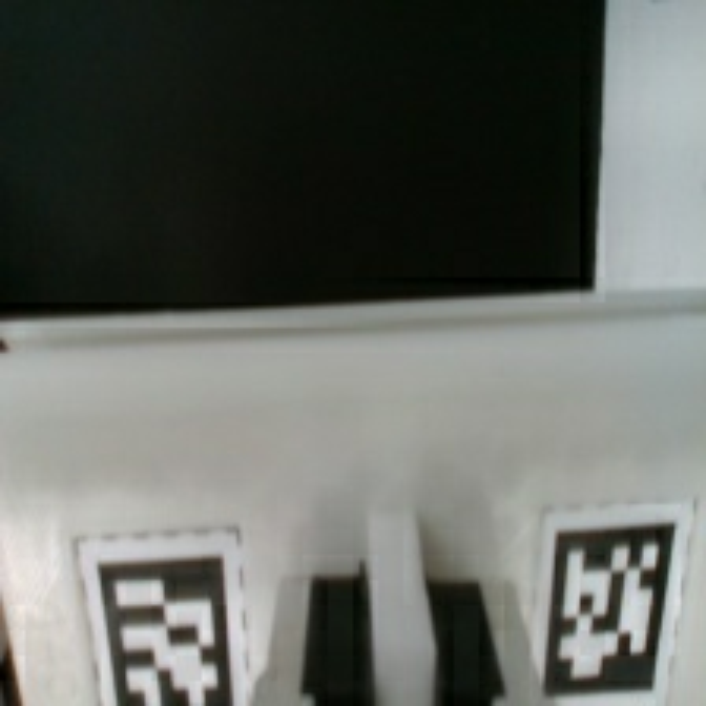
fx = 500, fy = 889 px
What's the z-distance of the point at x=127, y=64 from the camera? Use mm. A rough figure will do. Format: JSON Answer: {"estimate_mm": 122}
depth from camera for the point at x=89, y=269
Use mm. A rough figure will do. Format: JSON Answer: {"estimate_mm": 130}
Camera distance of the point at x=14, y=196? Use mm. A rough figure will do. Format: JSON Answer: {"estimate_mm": 125}
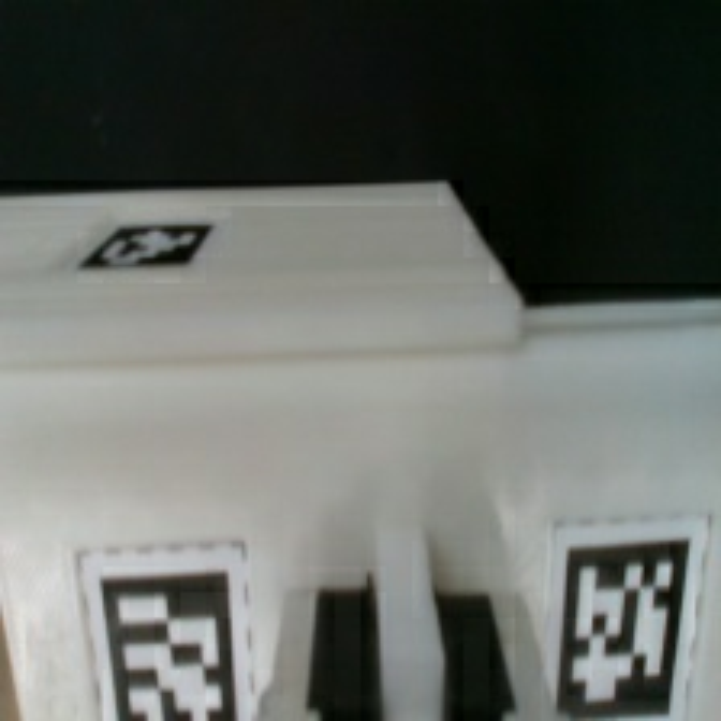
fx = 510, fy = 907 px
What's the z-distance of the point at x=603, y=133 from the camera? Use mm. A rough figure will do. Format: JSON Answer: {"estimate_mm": 124}
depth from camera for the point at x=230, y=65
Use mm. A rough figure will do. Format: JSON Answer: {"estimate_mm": 119}
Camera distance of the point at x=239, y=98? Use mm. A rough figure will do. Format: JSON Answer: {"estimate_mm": 120}
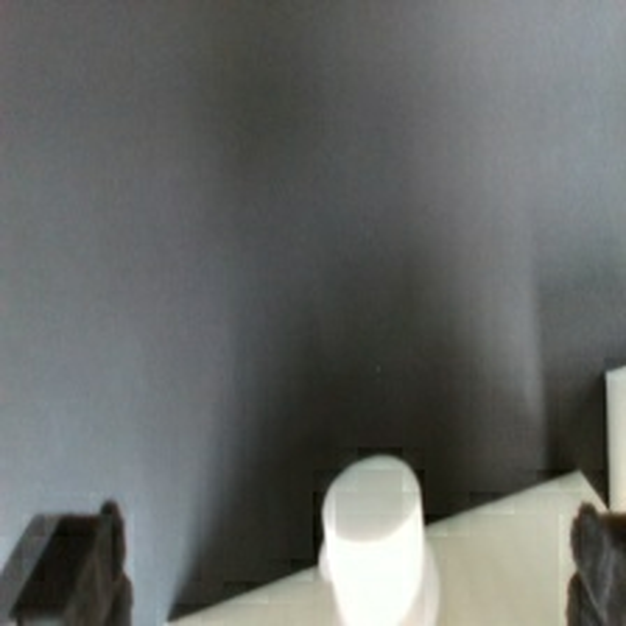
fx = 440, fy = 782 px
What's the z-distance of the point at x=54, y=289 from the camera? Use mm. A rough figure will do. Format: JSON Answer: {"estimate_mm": 113}
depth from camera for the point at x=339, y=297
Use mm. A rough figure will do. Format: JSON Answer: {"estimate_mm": 116}
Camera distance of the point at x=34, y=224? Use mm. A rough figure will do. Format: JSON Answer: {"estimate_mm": 110}
